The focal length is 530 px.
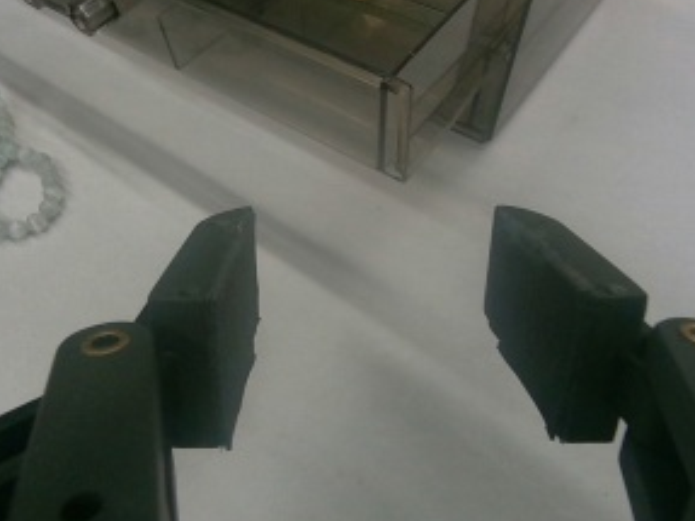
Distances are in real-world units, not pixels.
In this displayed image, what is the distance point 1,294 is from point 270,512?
102mm

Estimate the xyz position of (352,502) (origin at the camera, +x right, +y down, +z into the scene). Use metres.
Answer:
(0.001, 0.057, 0.124)

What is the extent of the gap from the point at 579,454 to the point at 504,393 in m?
0.022

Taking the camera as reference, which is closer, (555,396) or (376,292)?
(555,396)

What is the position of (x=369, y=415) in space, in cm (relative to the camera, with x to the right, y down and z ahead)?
(0.6, 3.9, 13.5)

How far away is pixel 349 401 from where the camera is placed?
5.38 inches

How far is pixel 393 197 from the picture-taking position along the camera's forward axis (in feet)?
0.566

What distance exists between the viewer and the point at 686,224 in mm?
167

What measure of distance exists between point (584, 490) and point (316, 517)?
0.064 meters

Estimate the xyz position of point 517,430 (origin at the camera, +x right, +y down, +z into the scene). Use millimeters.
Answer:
(42, 42, 133)

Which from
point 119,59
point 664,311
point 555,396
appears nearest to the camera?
point 555,396

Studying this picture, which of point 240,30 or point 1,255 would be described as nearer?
point 240,30

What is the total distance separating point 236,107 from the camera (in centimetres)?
19.5

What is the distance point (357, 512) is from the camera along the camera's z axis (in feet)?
0.403

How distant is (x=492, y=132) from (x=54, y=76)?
0.171 m

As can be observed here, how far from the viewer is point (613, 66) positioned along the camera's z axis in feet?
0.683

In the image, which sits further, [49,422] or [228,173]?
[228,173]

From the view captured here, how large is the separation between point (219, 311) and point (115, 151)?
0.135 metres

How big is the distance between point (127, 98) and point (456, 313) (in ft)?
0.481

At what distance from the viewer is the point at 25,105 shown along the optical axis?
0.196m

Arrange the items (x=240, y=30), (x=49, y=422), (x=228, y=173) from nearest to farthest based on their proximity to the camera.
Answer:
1. (x=49, y=422)
2. (x=240, y=30)
3. (x=228, y=173)

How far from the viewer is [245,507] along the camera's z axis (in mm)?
123

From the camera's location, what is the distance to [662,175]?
0.178m
